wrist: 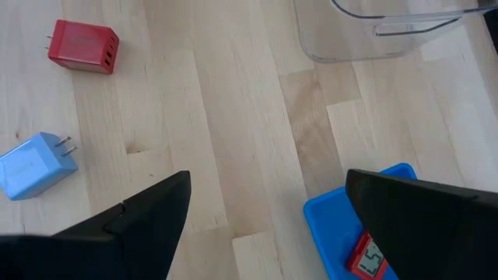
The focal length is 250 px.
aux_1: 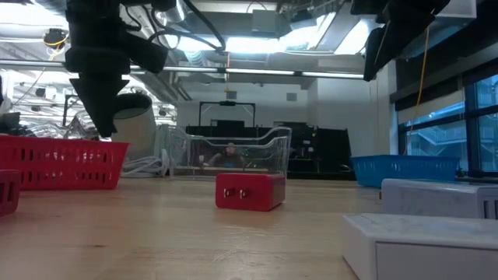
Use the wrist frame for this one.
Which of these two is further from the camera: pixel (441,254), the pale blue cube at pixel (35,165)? the pale blue cube at pixel (35,165)
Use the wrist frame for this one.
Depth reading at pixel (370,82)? 12.2 inches
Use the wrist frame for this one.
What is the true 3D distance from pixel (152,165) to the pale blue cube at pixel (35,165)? 4.3 inches
